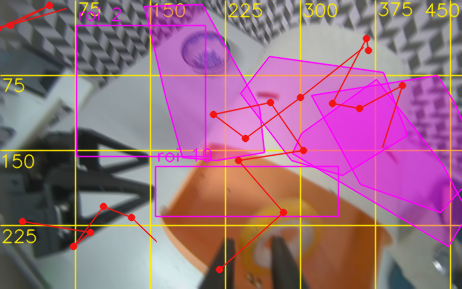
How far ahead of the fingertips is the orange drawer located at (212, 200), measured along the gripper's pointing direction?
7.5 cm
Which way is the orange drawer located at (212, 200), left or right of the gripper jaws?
left
